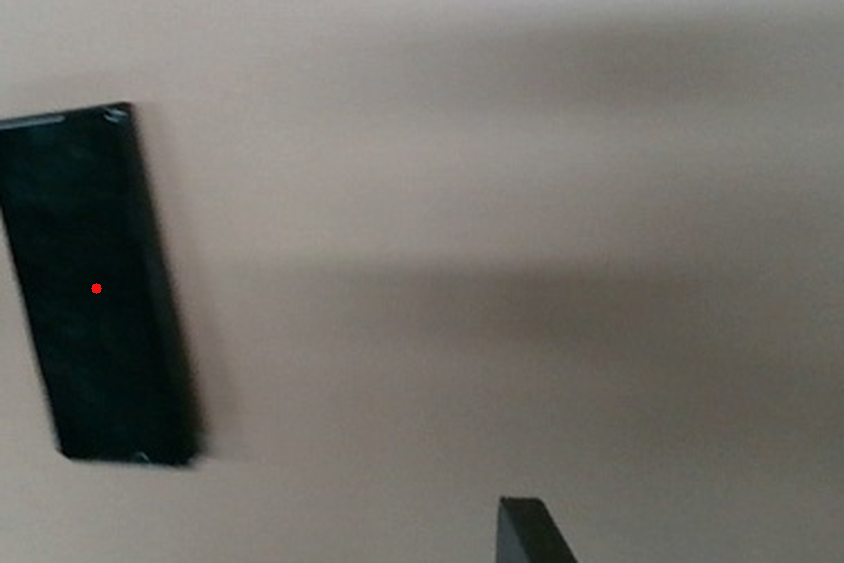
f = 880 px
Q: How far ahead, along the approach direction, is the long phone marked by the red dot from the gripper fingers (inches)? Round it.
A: approximately 8 inches
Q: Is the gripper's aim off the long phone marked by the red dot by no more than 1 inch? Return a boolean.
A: false
